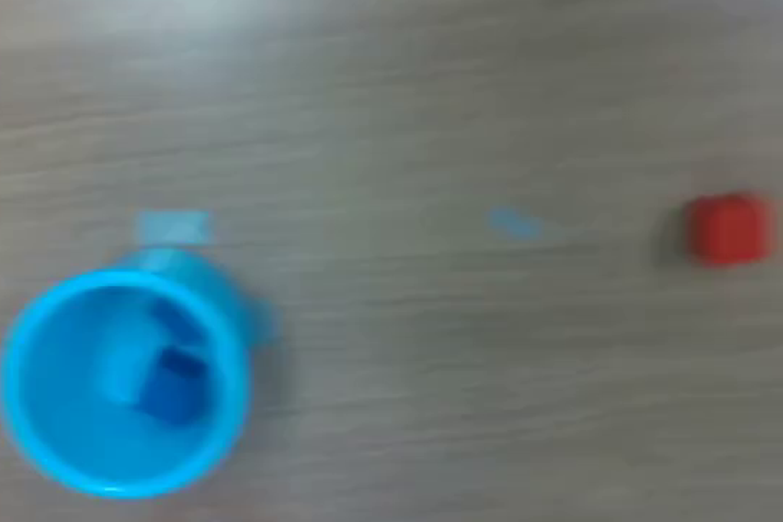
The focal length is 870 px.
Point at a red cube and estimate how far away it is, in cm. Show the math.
Location: (730, 232)
Edge pixels: (730, 194), (730, 263)
Apparent size = 263 − 194 = 69 px
Physical size ≈ 3.2 cm
Distance from the camera = focal length × physical size / apparent size = 870 × 3.2 / 69 = 40.3 cm
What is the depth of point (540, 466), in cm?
44.0
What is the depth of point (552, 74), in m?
0.39
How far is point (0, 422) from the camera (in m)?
0.45
